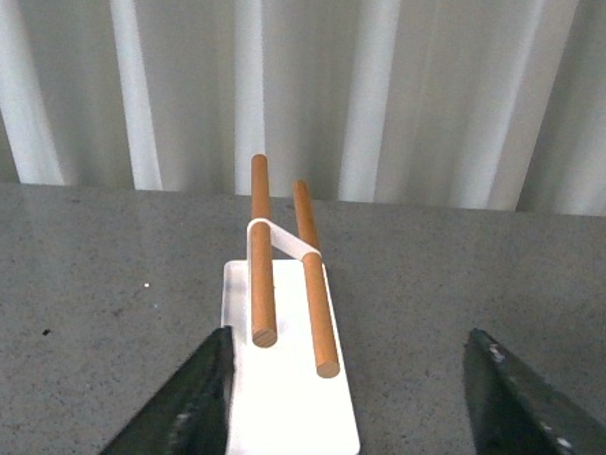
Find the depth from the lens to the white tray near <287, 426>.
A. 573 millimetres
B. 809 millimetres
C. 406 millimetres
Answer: C
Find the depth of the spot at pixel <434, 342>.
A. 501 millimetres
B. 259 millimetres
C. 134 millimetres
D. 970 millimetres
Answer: A
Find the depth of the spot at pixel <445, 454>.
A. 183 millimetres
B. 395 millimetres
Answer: B
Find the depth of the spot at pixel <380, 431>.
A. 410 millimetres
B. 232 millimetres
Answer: A
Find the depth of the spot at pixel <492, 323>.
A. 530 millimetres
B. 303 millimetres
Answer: A
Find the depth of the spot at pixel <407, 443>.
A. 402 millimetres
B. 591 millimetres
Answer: A
